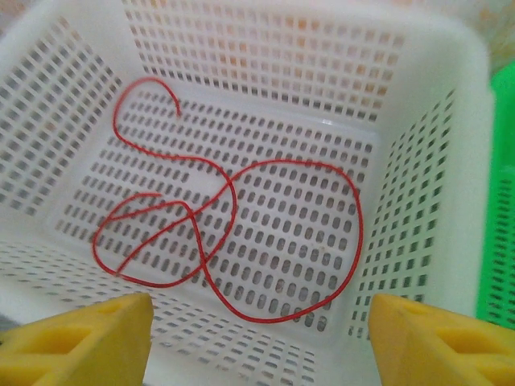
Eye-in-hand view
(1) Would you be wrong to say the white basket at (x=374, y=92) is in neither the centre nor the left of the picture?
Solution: no
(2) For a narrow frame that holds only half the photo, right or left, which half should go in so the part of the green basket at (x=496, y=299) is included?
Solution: right
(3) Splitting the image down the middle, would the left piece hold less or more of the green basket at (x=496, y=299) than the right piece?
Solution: less
